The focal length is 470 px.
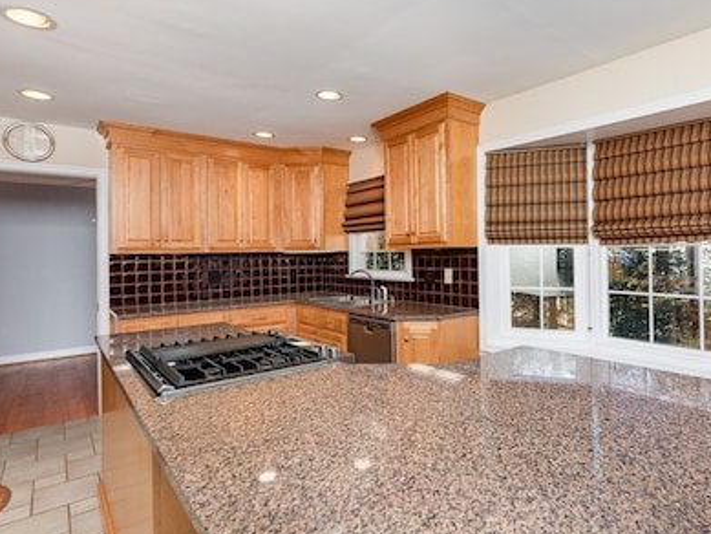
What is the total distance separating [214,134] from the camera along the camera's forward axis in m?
4.14

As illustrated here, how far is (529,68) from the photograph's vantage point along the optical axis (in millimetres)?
2501

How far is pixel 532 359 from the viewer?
5.82 feet

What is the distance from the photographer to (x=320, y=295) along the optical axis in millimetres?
4920

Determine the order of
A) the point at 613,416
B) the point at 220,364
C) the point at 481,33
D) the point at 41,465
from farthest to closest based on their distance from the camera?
1. the point at 41,465
2. the point at 481,33
3. the point at 220,364
4. the point at 613,416

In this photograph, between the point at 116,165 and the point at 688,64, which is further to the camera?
the point at 116,165

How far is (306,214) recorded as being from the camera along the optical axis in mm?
4675

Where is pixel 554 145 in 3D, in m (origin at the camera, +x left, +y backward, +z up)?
(-1.28, -2.82, 0.78)

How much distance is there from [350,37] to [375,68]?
14.8 inches

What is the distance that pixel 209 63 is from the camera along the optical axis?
103 inches

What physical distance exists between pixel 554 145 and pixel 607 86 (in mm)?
513

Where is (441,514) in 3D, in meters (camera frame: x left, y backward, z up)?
(-0.15, -0.77, -0.41)

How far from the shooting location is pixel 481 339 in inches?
129

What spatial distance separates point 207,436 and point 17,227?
6.49 meters

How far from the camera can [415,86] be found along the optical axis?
9.38 feet

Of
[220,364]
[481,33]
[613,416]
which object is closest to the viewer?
[613,416]

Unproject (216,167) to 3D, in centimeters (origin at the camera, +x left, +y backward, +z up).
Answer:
(117, -433, 88)

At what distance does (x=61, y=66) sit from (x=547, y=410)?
9.70 feet

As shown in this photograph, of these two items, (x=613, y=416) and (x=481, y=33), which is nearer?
(x=613, y=416)

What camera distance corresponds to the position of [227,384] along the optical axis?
5.23 feet

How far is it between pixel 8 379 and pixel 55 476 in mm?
3078

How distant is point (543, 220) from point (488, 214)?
40 cm

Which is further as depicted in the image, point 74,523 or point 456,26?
point 74,523
